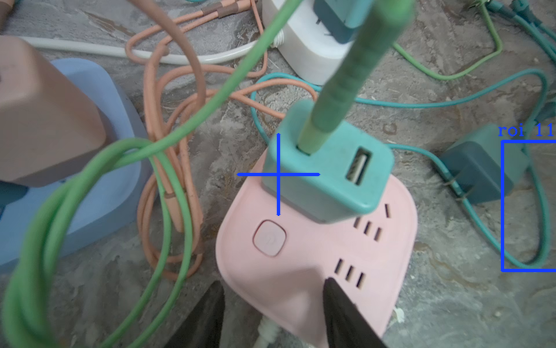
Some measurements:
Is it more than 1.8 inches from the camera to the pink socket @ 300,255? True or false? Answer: True.
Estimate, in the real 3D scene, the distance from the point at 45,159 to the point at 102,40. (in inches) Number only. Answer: 5.1
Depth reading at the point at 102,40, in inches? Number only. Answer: 6.1
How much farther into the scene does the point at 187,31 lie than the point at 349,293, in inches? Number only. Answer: 2.8
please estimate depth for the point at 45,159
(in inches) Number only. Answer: 3.1
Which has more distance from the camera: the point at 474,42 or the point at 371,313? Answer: point at 474,42
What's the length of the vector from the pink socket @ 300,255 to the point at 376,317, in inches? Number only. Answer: 1.9
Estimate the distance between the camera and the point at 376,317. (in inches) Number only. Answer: 3.8
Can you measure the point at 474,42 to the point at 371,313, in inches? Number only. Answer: 11.3
